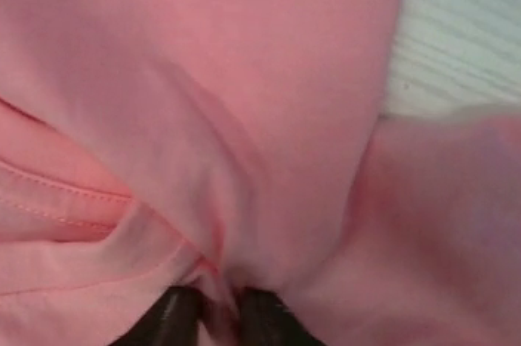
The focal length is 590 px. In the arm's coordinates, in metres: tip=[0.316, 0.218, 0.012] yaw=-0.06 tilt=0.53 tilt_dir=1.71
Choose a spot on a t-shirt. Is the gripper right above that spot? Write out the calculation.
T-shirt: at (196, 45)
Spot straight below the gripper: (218, 300)
Error right in the picture: about -0.004 m
Error up in the picture: about 0.063 m
Picture right, in the arm's axes = (cos(yaw), sin(yaw)) = (cos(-0.06), sin(-0.06)) = (0.998, -0.060)
Picture up, in the arm's axes = (-sin(yaw), cos(yaw)) = (0.060, 0.998)
Move = error right * picture right + error up * picture up = -0.004 * (0.998, -0.060) + 0.063 * (0.060, 0.998) = (0.000, 0.063) m
Target = tip + move = (0.316, 0.218) + (0.000, 0.063) = (0.316, 0.281) m
Length of the move = sqrt(0.000^2 + 0.063^2) = 0.063 m
Lined up (within 0.02 m)? 0.063 >= 0.02, so no
